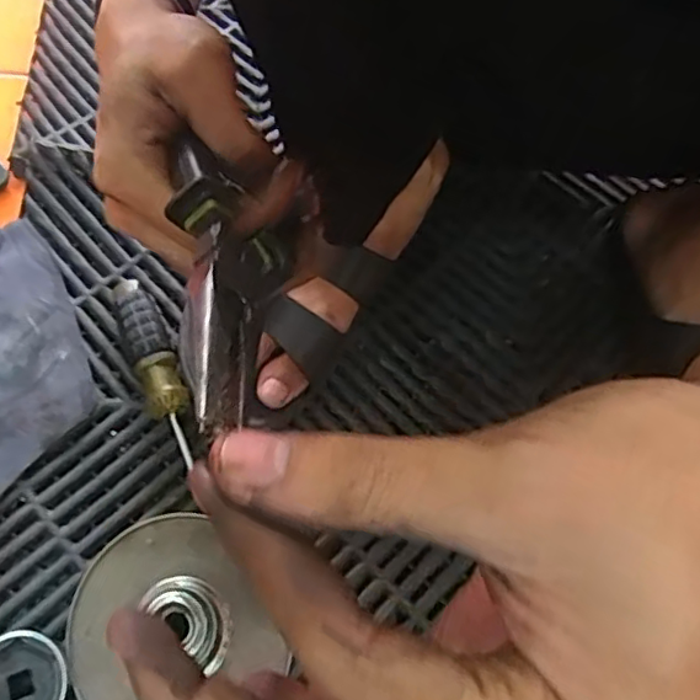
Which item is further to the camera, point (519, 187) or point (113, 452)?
point (519, 187)

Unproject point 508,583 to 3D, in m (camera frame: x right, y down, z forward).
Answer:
(0.030, 0.045, 0.146)

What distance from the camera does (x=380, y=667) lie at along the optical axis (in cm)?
13.3

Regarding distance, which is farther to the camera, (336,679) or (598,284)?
(598,284)

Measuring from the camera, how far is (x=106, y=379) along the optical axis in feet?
1.56

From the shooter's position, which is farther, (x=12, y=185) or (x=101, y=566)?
(x=12, y=185)

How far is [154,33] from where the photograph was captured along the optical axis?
26.6 cm

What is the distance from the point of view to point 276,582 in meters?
0.14

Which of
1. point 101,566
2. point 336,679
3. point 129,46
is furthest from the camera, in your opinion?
point 101,566

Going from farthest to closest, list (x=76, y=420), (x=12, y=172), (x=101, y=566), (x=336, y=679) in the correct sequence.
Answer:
(x=12, y=172), (x=76, y=420), (x=101, y=566), (x=336, y=679)

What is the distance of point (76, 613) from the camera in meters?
0.39

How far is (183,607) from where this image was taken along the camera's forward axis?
1.200 ft

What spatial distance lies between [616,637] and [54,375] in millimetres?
410

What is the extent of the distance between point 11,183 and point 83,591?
1.035 ft

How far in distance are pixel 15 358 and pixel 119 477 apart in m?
0.11

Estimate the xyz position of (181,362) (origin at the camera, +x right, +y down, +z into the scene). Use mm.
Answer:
(-116, 8, 464)

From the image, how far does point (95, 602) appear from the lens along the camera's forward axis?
39.9cm

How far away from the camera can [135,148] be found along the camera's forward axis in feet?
0.79

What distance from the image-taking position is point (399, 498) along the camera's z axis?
0.461 ft

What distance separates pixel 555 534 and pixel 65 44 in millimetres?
603

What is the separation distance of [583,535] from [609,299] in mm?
462

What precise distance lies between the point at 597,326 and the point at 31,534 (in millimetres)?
424

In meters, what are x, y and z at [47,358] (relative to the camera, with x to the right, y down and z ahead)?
(-0.211, 0.006, 0.460)
